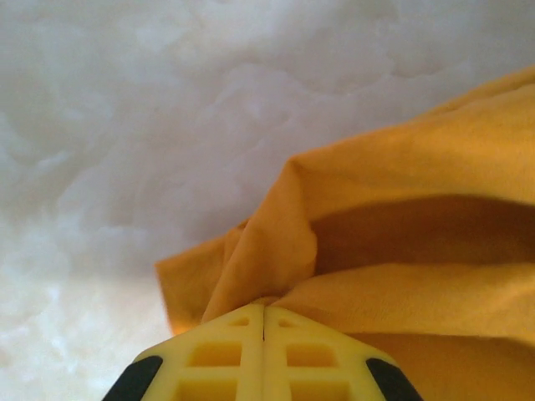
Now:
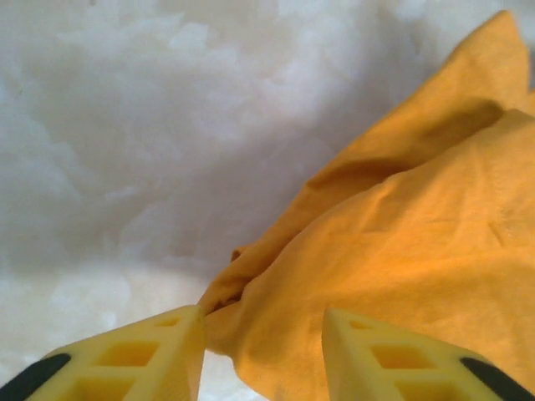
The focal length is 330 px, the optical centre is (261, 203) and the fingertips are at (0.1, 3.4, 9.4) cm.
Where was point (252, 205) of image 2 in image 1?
[195, 163]
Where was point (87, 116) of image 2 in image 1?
[14, 79]
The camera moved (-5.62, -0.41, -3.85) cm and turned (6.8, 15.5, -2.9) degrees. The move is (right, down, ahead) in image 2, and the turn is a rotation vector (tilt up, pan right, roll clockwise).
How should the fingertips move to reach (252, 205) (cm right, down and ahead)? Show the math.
In image 1: (195, 163)
Lens distortion: small
Without the rotation = (195, 163) rotated by (-6.8, -15.5, 2.9) degrees = (97, 195)
Shift in x = 97 - 252 = -155 px
Pixels from centre = 97 - 261 = -164 px
Depth = (focal length * move right - pixels from centre * move ahead) / shift = (330 * (-5.62) - (-164) * (-3.85)) / (-155) = (-1854.6 - 631.4) / (-155) = -2486 / (-155) = 16.0 cm
Right of the camera = (x - centre x) * depth / focal length = (252 - 261) * 16.0 / 330 = -0.4 cm
Down from the camera = (y - centre y) * depth / focal length = (205 - 203) * 16.0 / 330 = 0.1 cm
Offset = (right, down, depth) - fingertips = (-0.4, 0.1, 16.0) - (0.1, 3.4, 9.4) = (-0.5, -3.3, 6.6) cm
Between the fingers? no
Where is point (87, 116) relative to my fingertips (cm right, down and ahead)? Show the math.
In image 1: (14, 79)
Lens distortion: small
Without the rotation = (14, 79) rotated by (-6.8, -15.5, 2.9) degrees = (-139, 75)
Shift in x = -139 - 87 = -226 px
Pixels from centre = -139 - 261 = -400 px
Depth = (focal length * move right - pixels from centre * move ahead) / shift = (330 * (-5.62) - (-400) * (-3.85)) / (-226) = (-1854.6 - 1540) / (-226) = -3394.6 / (-226) = 15.0 cm
Right of the camera = (x - centre x) * depth / focal length = (87 - 261) * 15.0 / 330 = -7.9 cm
Down from the camera = (y - centre y) * depth / focal length = (116 - 203) * 15.0 / 330 = -4.0 cm
Offset = (right, down, depth) - fingertips = (-7.9, -4.0, 15.0) - (0.1, 3.4, 9.4) = (-8.0, -7.4, 5.6) cm
Between the fingers? no
